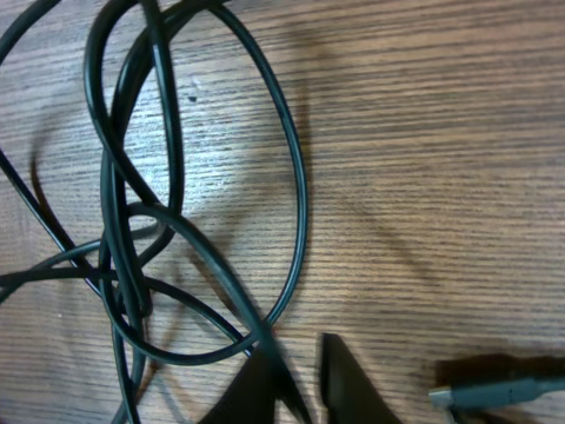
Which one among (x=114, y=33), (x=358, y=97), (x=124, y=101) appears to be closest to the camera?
(x=124, y=101)

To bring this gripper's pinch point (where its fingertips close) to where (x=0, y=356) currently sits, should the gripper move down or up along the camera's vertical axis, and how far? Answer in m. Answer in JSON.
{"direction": "down", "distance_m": 0.027}

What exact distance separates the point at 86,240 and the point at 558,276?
161 mm

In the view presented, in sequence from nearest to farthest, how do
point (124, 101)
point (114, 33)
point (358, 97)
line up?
1. point (124, 101)
2. point (358, 97)
3. point (114, 33)

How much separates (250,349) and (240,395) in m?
0.072

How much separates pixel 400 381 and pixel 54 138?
151 millimetres

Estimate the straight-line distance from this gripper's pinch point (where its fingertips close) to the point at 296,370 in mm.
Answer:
42

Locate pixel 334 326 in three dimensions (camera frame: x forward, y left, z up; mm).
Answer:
(126, -17, -38)

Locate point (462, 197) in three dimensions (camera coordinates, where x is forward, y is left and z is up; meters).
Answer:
(0.110, -0.053, 0.004)

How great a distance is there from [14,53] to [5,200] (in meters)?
0.057

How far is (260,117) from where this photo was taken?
124 millimetres

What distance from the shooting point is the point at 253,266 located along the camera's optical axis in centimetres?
13.1

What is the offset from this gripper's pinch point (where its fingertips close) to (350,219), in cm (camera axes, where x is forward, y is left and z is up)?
(2.5, -1.6, 3.2)

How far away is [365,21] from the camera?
11.1 cm

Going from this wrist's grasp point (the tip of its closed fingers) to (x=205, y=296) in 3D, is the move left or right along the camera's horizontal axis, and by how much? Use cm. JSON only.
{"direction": "left", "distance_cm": 3.2}

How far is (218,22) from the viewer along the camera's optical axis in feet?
0.406

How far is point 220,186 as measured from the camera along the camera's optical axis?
131 millimetres

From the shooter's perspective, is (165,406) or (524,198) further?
(165,406)

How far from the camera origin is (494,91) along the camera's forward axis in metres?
0.104

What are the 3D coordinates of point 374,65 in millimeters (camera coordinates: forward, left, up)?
(112, -28, 44)

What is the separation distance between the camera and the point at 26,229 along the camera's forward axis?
15.7 cm

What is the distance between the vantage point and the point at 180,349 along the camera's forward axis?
0.471 ft

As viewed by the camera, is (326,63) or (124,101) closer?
(124,101)

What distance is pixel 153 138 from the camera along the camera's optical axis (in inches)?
5.35

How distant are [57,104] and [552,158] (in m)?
0.167

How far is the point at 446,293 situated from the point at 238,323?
70 millimetres

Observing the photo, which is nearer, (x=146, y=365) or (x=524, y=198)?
(x=524, y=198)
